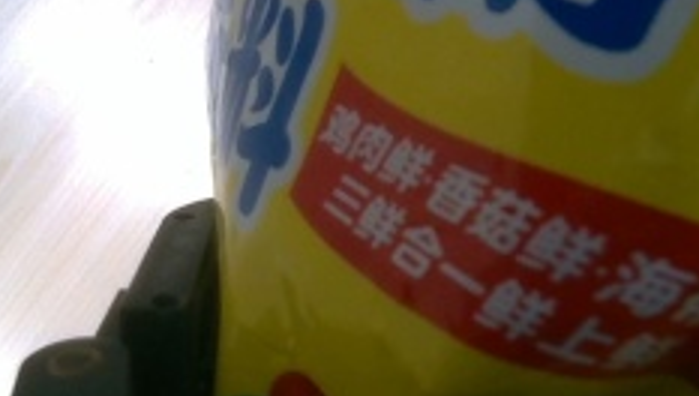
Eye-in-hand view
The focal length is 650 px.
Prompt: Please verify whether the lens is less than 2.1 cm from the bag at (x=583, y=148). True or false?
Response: False.

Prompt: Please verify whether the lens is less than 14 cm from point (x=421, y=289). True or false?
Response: True.

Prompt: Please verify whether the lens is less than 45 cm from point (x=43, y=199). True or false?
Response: True.

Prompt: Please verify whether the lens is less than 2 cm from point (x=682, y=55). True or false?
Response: False.

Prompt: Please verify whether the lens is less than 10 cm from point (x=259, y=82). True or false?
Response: True.

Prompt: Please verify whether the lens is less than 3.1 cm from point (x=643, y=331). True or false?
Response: False.

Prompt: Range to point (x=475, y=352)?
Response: Looks like 5.8 cm.

